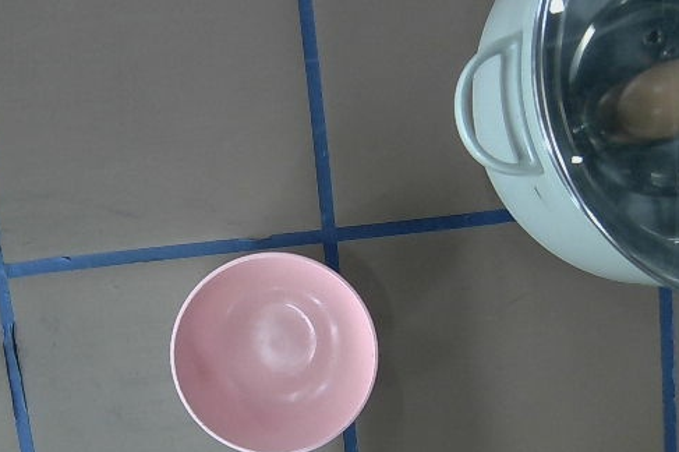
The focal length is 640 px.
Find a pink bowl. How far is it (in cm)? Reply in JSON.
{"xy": [275, 346], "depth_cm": 46.1}
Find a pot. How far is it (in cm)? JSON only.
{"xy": [554, 137], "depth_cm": 32.2}
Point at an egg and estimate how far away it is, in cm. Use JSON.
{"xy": [674, 95], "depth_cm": 37.7}
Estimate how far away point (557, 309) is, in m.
0.47
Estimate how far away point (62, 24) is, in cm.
44.1
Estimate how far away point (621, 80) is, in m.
0.41
